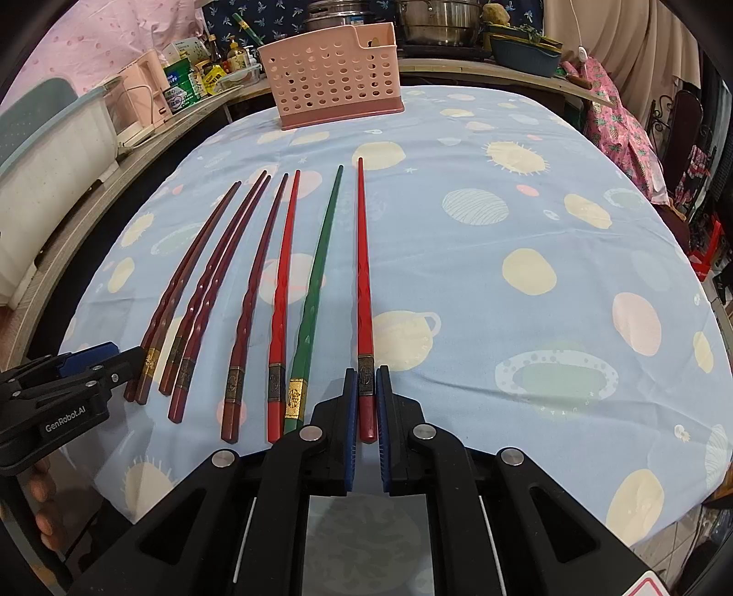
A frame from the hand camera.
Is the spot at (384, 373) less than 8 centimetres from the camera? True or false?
False
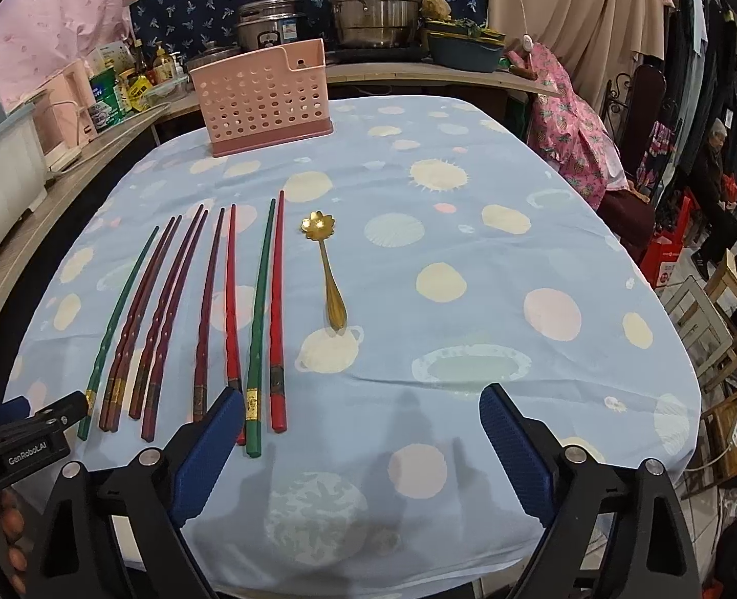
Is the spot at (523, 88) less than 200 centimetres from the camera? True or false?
True
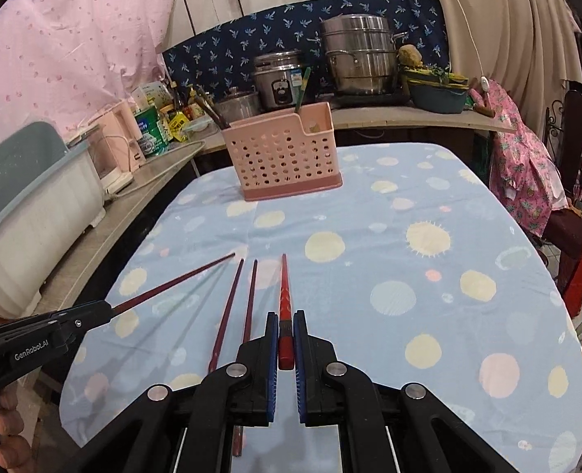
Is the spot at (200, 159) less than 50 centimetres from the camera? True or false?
False
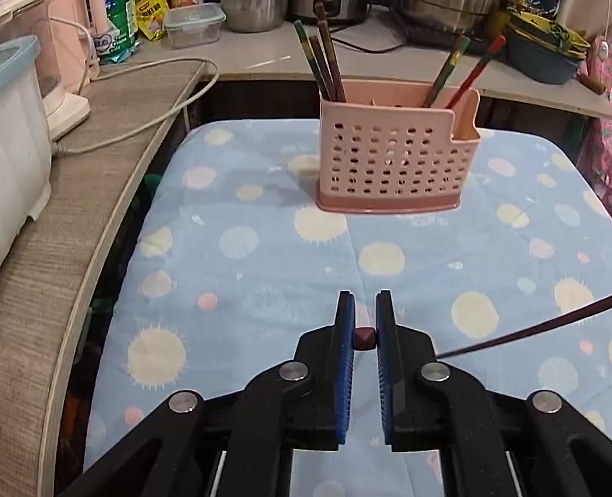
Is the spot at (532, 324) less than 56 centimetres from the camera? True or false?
True
